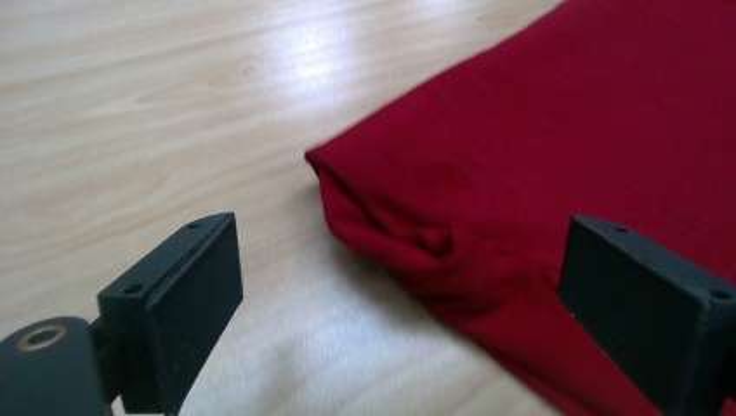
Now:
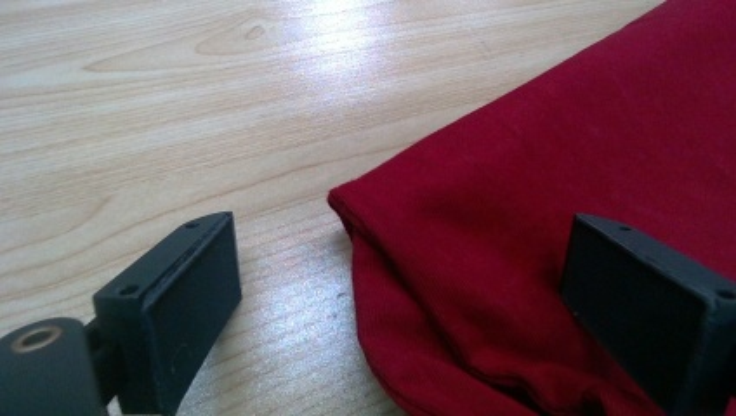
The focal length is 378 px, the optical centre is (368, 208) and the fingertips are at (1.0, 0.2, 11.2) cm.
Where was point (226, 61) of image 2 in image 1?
[231, 89]
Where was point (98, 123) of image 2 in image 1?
[151, 134]
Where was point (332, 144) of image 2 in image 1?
[310, 135]
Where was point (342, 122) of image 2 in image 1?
[316, 122]
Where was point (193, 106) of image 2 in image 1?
[212, 119]
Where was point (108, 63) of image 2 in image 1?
[151, 96]
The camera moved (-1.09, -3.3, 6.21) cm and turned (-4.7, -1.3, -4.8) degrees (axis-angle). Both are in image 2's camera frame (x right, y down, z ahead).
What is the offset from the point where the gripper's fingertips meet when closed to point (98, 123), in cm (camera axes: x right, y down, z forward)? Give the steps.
Match in image 1: (151, 134)
Lens distortion: small
With the camera's turn undone = (151, 134) rotated by (4.7, 1.3, 4.8) degrees = (166, 85)
Shift in x = 166 − 98 = 68 px
Pixels from centre = 166 − 368 = -202 px
Depth = (focal length × move right − pixels from centre × move ahead) ÷ shift = (378 × (-1.09) − (-202) × 6.21) ÷ 68 = (-412.02 − (-1254.42)) ÷ 68 = 842.4 ÷ 68 = 12.4 cm
Right of the camera = (x − centre x) × depth ÷ focal length = (98 − 368) × 12.4 ÷ 378 = -8.9 cm
Down from the camera = (y − centre y) × depth ÷ focal length = (123 − 208) × 12.4 ÷ 378 = -2.8 cm
From the fingertips = (right, down, depth) − fingertips = (-8.9, -2.8, 12.4) − (1.0, 0.2, 11.2) = (-9.9, -3.0, 1.2) cm
Between the fingers? no
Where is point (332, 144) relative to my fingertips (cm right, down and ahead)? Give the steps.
Match in image 1: (310, 135)
Lens distortion: small
With the camera's turn undone = (310, 135) rotated by (4.7, 1.3, 4.8) degrees = (325, 98)
Shift in y = 98 − 144 = -46 px
Pixels from centre = 98 − 208 = -110 px
Depth = (focal length × move down − pixels from centre × move ahead) ÷ shift = (378 × (-3.3) − (-110) × 6.21) ÷ (-46) = (-1247.4 − (-683.1)) ÷ (-46) = -564.3 ÷ (-46) = 12.3 cm
Right of the camera = (x − centre x) × depth ÷ focal length = (332 − 368) × 12.3 ÷ 378 = -1.2 cm
Down from the camera = (y − centre y) × depth ÷ focal length = (144 − 208) × 12.3 ÷ 378 = -2.1 cm
From the fingertips = (right, down, depth) − fingertips = (-1.2, -2.1, 12.3) − (1.0, 0.2, 11.2) = (-2.2, -2.3, 1.1) cm
Between the fingers? no
